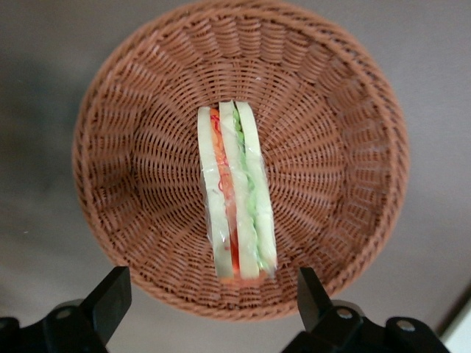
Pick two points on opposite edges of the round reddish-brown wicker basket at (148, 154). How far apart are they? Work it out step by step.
Physical size ≈ 28.8 cm
Opposite edges: (72, 160), (407, 160)
Size in pixels = 407 - 72 = 335 px
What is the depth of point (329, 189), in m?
0.289
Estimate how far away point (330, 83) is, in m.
0.249
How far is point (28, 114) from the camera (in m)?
0.296
